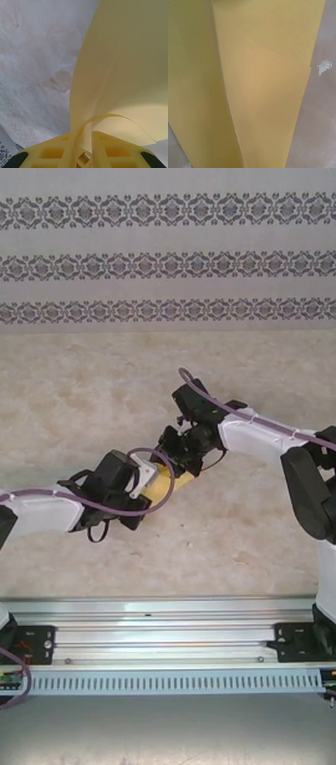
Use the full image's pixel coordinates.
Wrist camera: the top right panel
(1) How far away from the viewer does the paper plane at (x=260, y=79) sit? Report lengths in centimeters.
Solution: I'd say 10.6 cm.
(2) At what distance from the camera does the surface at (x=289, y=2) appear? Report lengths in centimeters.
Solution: It's about 11.6 cm away.
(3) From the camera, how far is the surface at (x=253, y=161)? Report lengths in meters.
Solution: I'd estimate 0.097 m.
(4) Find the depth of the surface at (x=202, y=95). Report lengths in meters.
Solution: I'd estimate 0.100 m.
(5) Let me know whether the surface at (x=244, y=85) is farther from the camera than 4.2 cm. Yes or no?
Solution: Yes.
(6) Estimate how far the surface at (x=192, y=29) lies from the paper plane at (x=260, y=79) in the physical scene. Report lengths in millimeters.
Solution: 39 mm
